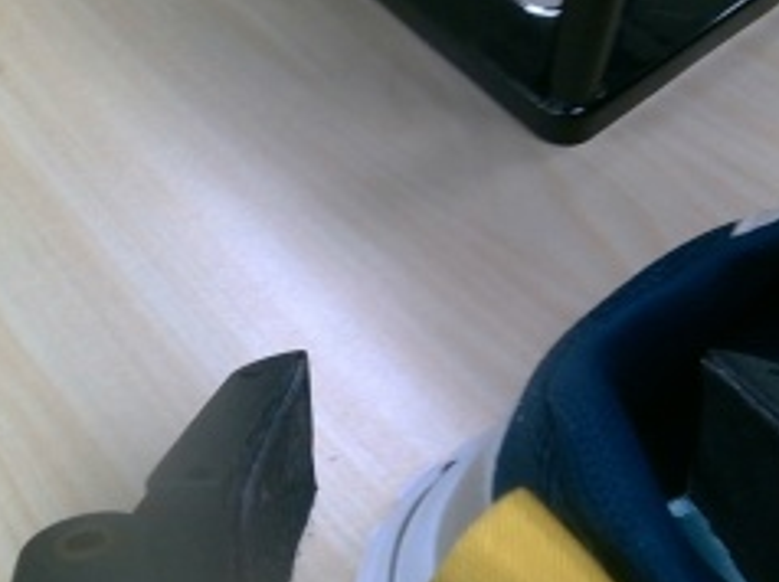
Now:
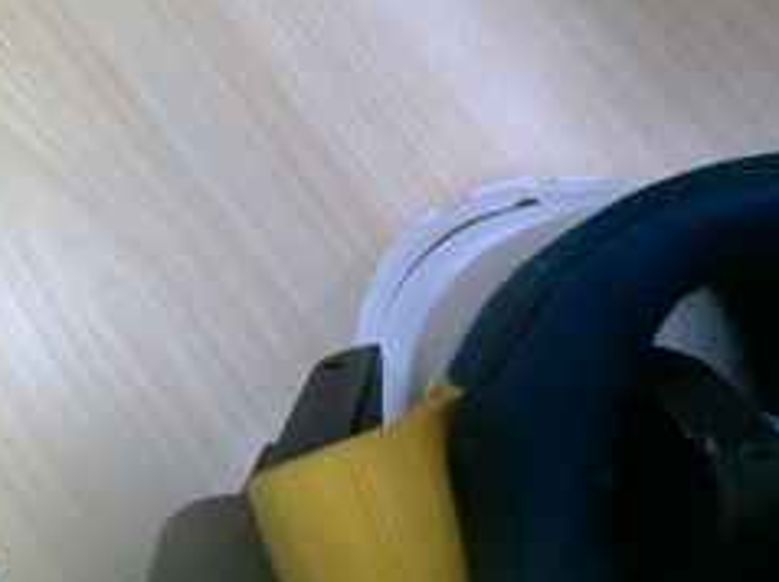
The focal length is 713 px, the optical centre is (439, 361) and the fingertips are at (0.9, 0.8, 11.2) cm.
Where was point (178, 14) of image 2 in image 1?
[47, 252]
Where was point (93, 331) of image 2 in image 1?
out of view
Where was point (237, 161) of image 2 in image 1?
[82, 356]
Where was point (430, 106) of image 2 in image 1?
[257, 314]
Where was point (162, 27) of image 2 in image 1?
[31, 261]
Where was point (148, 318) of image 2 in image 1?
out of view
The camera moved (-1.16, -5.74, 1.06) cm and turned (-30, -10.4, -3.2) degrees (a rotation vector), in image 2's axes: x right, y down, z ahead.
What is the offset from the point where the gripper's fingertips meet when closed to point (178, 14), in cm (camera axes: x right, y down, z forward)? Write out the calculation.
In image 1: (47, 252)
Lens distortion: small
With the camera's turn undone = (47, 252) rotated by (30, 10.4, 3.2) degrees = (147, -201)
Shift in y = -201 - 14 = -215 px
Pixels from centre = -201 - 361 = -562 px
Depth = (focal length * move down - pixels from centre * move ahead) / shift = (713 * (-5.74) - (-562) * 1.06) / (-215) = (-4092.62 - (-595.72)) / (-215) = -3496.9 / (-215) = 16.3 cm
Right of the camera = (x - centre x) * depth / focal length = (178 - 439) * 16.3 / 713 = -6.0 cm
Down from the camera = (y - centre y) * depth / focal length = (14 - 361) * 16.3 / 713 = -7.9 cm
From the fingertips = (right, down, depth) - fingertips = (-6.0, -7.9, 16.3) - (0.9, 0.8, 11.2) = (-6.9, -8.7, 5.1) cm
Between the fingers? no
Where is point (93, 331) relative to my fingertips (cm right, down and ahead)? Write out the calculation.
In image 1: out of view, so can't triangulate
Depth by eye ≈ 17.4 cm
Right of the camera = (x - centre x) * depth / focal length = (93 - 439) * 17.4 / 713 = -8.4 cm
Down from the camera = (y - centre y) * depth / focal length = (331 - 361) * 17.4 / 713 = -0.7 cm
From the fingertips = (right, down, depth) - fingertips = (-8.4, -0.7, 17.4) - (0.9, 0.8, 11.2) = (-9.3, -1.5, 6.2) cm
Between the fingers? no
